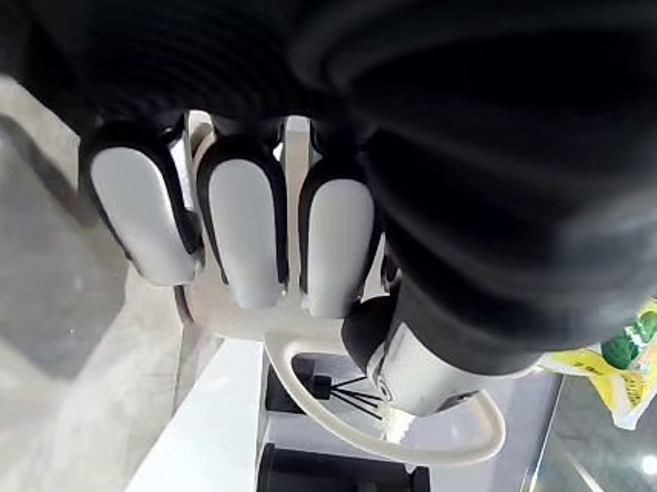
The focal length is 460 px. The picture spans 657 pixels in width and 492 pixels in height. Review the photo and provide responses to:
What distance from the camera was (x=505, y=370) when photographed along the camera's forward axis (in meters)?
0.076

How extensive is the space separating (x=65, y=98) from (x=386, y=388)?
3.41 inches

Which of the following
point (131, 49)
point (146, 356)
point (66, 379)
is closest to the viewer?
point (131, 49)

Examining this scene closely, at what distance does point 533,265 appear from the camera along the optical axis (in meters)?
0.057

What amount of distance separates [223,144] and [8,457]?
0.070 metres

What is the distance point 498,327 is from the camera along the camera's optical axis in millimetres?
65

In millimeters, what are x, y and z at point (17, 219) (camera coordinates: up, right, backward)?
(4, -50, -75)

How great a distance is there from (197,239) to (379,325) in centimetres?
4.6

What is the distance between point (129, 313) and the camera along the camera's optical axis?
127mm

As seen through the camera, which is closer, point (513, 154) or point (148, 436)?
point (513, 154)

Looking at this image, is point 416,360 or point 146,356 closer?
point 416,360

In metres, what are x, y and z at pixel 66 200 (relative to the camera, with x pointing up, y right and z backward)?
(0.009, -0.051, -0.091)

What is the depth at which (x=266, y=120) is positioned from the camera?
86mm

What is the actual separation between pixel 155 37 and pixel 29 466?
0.084m

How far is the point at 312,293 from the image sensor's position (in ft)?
0.347

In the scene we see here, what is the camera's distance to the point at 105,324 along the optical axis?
0.112 m

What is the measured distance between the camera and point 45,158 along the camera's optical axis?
8.4cm

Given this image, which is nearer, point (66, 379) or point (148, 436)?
point (66, 379)

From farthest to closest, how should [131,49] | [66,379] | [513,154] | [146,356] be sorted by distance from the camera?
[146,356] > [66,379] > [131,49] > [513,154]

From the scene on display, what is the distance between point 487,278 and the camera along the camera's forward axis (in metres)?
0.061

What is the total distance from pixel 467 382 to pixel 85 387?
8.7 cm

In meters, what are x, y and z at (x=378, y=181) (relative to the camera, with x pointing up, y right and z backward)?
(0.009, 0.007, -0.070)

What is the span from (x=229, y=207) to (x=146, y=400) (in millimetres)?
102
